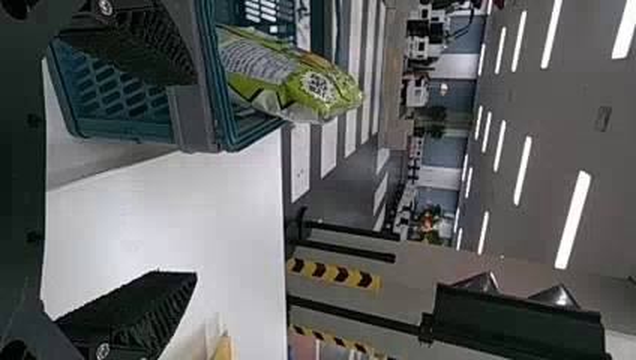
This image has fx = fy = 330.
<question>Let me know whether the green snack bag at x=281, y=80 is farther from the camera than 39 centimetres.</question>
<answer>No.</answer>
